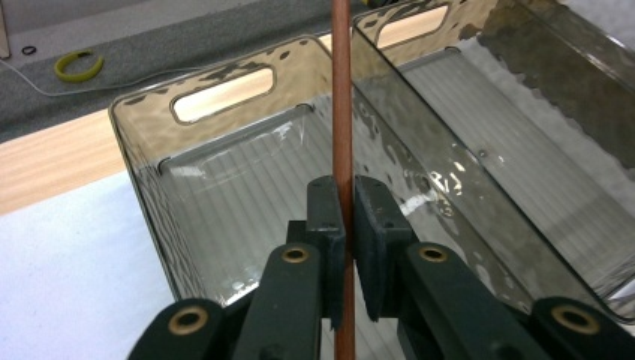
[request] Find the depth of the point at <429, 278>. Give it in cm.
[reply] 6.3
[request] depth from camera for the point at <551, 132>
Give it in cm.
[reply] 30.6
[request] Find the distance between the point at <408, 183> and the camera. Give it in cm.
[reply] 21.9
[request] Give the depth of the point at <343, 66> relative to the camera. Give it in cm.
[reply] 9.4
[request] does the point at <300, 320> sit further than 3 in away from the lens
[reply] No.
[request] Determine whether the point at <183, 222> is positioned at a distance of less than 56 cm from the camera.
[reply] Yes.
